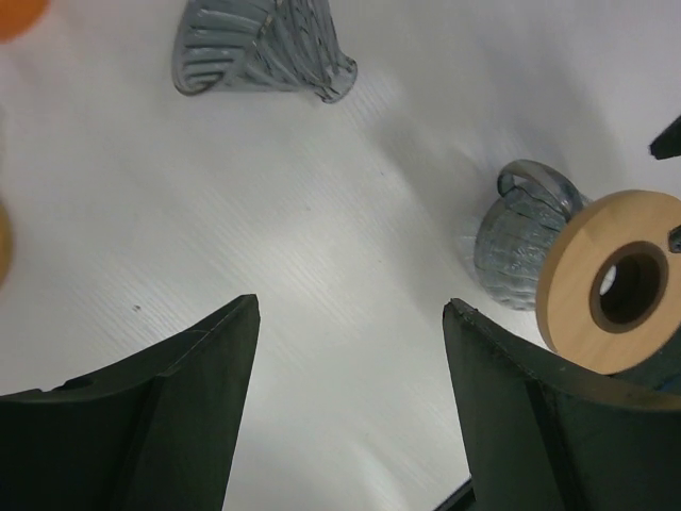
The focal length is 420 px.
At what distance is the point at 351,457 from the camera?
0.36 m

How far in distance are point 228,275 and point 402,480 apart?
0.846 ft

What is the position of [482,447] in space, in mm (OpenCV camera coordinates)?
(35, 49, 105)

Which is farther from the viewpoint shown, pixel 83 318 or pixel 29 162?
pixel 83 318

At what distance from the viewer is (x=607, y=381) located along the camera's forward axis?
0.256 ft

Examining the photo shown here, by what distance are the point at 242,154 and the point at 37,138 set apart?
0.12m

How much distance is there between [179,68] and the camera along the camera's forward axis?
0.25m

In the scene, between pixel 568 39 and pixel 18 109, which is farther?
pixel 568 39

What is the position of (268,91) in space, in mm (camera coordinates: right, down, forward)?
(-50, -107, 269)

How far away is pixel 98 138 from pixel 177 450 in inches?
9.13

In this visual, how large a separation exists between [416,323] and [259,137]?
19.1 cm

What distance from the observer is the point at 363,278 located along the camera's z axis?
0.32 metres

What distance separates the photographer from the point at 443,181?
1.047 ft

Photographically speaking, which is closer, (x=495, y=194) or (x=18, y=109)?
(x=18, y=109)

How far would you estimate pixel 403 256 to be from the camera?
32.7 cm

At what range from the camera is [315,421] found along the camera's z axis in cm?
34.5

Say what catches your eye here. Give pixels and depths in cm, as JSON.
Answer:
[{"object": "grey ribbed cone dripper", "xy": [261, 48], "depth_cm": 25.3}]

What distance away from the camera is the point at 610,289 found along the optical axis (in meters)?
0.27
